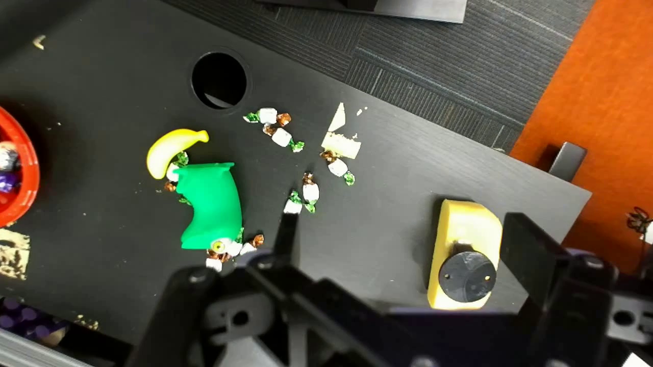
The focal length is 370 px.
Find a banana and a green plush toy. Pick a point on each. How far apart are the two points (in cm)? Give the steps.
Banana: pixel (161, 151), depth ≈ 49.8 cm
Green plush toy: pixel (217, 204), depth ≈ 48.4 cm
Offset across the image ≈ 10.4 cm
Depth offset = 49.8 − 48.4 = 1.4 cm
Total distance = √(offset across the image² + depth offset²) = √(10.4² + 1.4²) = 10.5 cm
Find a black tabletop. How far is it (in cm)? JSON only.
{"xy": [398, 168], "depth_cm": 52.1}
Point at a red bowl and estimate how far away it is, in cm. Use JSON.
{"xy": [30, 170], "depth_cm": 48.1}
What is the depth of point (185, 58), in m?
0.49
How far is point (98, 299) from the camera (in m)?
0.58
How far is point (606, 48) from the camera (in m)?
1.20
